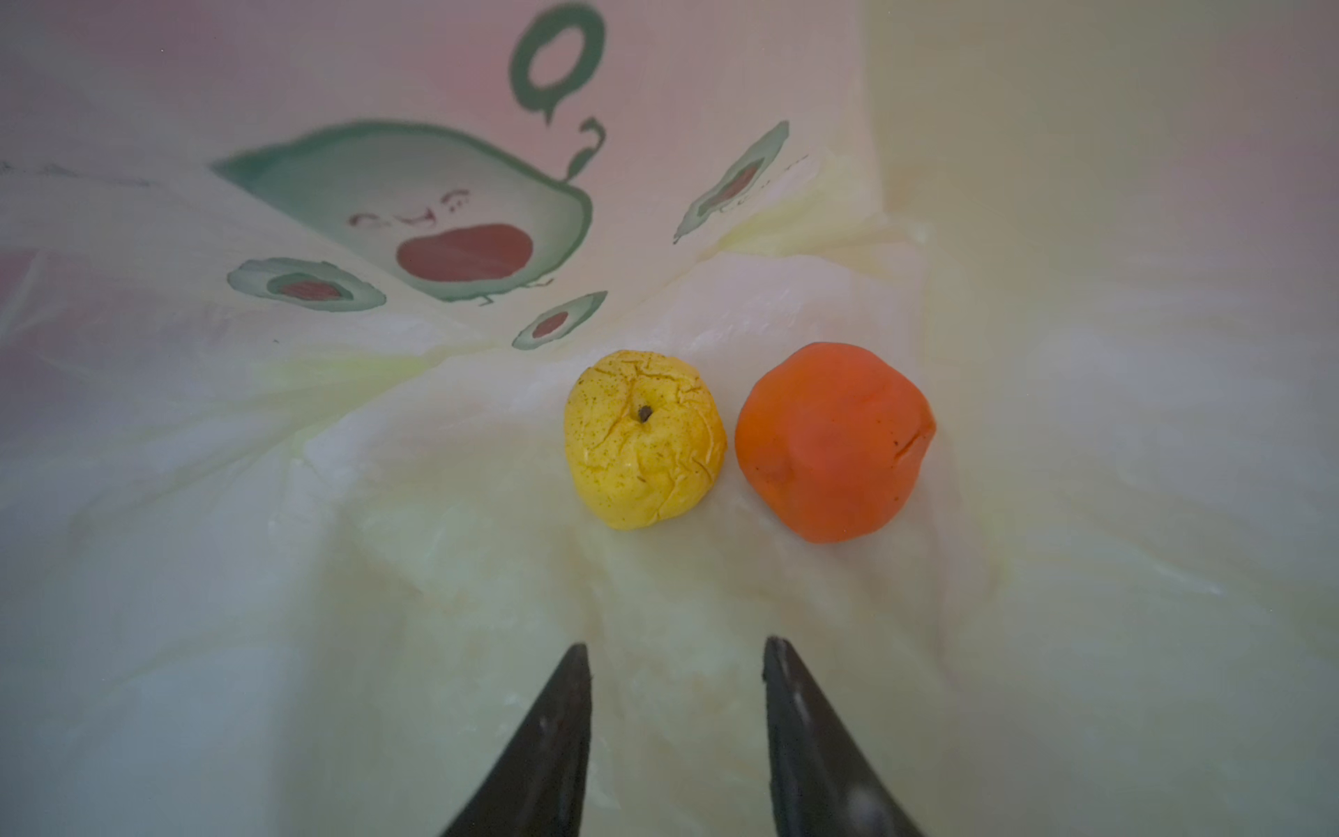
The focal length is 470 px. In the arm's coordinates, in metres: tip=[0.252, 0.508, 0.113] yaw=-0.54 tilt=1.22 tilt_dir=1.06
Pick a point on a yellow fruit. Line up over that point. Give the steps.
Yellow fruit: pixel (645, 439)
Spot straight below the gripper: (697, 759)
Gap right in the image ≈ -0.015 m
Gap up in the image ≈ 0.090 m
Image right, in the arm's axes = (cos(yaw), sin(yaw)) = (cos(-0.54), sin(-0.54)) = (0.858, -0.514)
Image up, in the arm's axes = (-sin(yaw), cos(yaw)) = (0.514, 0.858)
Move = gap right × image right + gap up × image up = -0.015 × (0.858, -0.514) + 0.090 × (0.514, 0.858) = (0.033, 0.085) m
Goal = tip + move = (0.252, 0.508) + (0.033, 0.085) = (0.285, 0.593) m
Length of the move = √(0.033² + 0.085²) = 0.091 m
Lined up to begin with (within 0.02 m)? 0.091 ≥ 0.02, so no
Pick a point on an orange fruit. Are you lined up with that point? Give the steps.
Orange fruit: pixel (832, 442)
Spot straight below the gripper: (697, 759)
Gap right in the image ≈ 0.054 m
Gap up in the image ≈ 0.080 m
Image right, in the arm's axes = (cos(yaw), sin(yaw)) = (cos(-0.54), sin(-0.54)) = (0.858, -0.514)
Image up, in the arm's axes = (-sin(yaw), cos(yaw)) = (0.514, 0.858)
Move = gap right × image right + gap up × image up = 0.054 × (0.858, -0.514) + 0.080 × (0.514, 0.858) = (0.087, 0.041) m
Goal = tip + move = (0.252, 0.508) + (0.087, 0.041) = (0.339, 0.549) m
Length of the move = √(0.087² + 0.041²) = 0.096 m
Lined up (within 0.02 m)? 0.096 ≥ 0.02, so no
